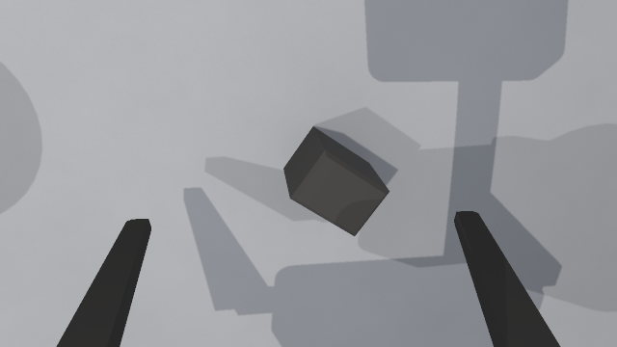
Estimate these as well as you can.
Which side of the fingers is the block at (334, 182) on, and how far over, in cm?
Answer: 1.1 cm right.
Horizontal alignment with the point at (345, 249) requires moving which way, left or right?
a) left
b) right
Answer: b
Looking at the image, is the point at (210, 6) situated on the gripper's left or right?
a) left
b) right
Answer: a
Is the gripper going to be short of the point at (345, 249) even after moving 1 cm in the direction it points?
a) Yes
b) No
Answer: a
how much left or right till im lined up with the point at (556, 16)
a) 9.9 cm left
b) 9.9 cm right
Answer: b
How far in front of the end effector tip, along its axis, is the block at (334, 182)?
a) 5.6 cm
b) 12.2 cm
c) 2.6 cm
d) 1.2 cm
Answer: d
